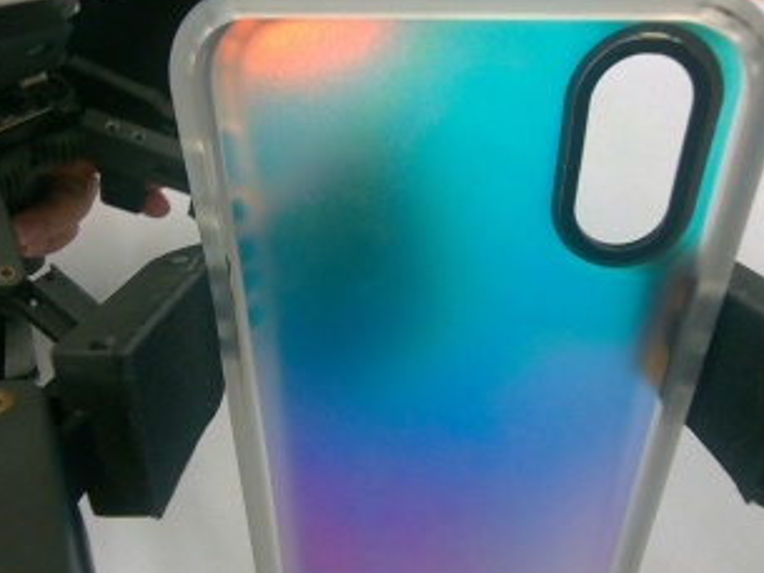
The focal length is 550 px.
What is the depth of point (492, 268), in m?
0.075
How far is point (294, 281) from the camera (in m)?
0.076
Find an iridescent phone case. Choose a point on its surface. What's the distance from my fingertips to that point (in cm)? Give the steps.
Where the fingertips would meet: at (437, 316), depth ~ 11.2 cm
Iridescent phone case: at (454, 361), depth ~ 8.2 cm
Ahead = object depth - fingertip depth = 8.2 - 11.2 = -3.0 cm
Right of the fingertips ~ 0.0 cm
Down from the fingertips ~ 0.5 cm
Distance = sqrt(ahead**2 + right**2 + down**2) = sqrt((-3.0)**2 + 0.0**2 + 0.5**2) = 3.0 cm
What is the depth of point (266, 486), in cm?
9.7
